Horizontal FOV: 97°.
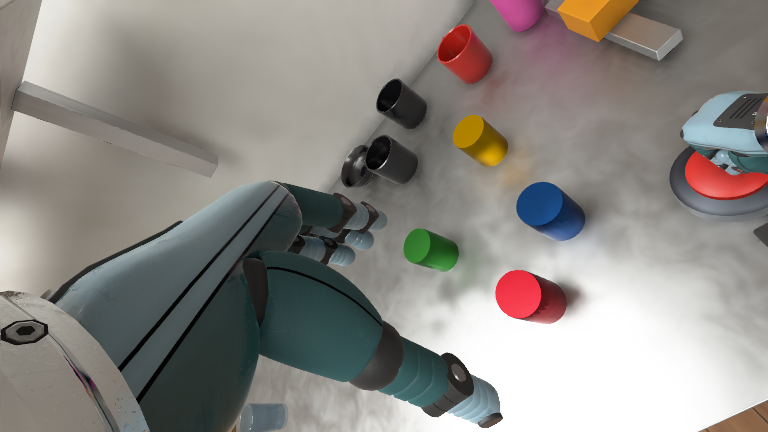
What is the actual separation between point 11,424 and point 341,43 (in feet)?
2.85

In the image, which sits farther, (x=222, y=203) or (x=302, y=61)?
(x=302, y=61)

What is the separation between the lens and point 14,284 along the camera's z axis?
3.057 ft

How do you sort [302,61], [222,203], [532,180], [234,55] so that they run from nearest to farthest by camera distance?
[222,203]
[532,180]
[234,55]
[302,61]

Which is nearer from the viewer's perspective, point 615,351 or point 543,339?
point 615,351

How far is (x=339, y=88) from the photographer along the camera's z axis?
0.86 metres

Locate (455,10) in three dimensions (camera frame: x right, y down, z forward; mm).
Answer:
(173, -498, 827)

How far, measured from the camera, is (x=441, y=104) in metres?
0.81

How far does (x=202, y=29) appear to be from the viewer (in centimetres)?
68.6

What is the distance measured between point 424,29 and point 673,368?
80.5 cm

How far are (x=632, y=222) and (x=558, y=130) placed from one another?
0.643 ft

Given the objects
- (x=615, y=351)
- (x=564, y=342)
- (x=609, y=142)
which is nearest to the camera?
(x=615, y=351)

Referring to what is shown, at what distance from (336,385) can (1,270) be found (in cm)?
93.0

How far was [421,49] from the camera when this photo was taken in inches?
34.06

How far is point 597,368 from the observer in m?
0.44

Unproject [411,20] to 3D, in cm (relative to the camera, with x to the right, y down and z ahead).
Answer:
(6.5, -46.4, 80.9)

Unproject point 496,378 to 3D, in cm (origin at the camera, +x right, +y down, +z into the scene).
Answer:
(17.5, 25.3, 53.2)

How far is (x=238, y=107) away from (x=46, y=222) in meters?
0.56

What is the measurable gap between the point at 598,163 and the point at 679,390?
1.000ft

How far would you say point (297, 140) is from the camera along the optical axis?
3.024 feet

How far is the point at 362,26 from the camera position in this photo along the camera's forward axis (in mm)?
782

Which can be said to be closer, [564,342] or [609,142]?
[564,342]

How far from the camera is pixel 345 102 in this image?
89.4 centimetres
